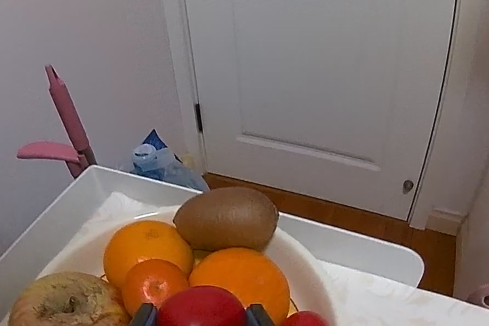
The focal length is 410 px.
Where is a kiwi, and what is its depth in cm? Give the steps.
Location: (231, 217)
Edges: (174, 219), (277, 218)
Size in the image = √((277 − 174)² + (219 − 218)²) = 103 px
True size ≈ 6.4 cm
Distance from the camera = focal length × true size / size in the image = 410 × 6.4 / 103 = 25.5 cm
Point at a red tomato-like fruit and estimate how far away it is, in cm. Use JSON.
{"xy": [200, 321], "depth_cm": 13.1}
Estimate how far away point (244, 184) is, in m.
1.51
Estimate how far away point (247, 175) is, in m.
1.49
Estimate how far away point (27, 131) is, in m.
0.82
